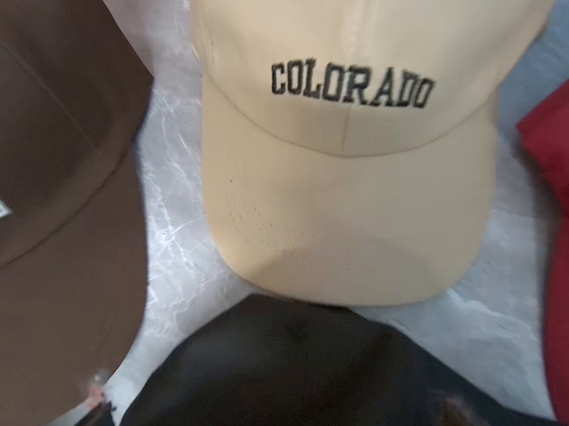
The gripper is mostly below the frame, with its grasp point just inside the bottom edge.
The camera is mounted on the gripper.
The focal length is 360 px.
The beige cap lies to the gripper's right.
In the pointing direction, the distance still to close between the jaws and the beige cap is 10.2 cm.
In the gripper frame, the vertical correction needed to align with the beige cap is 9.1 cm up.
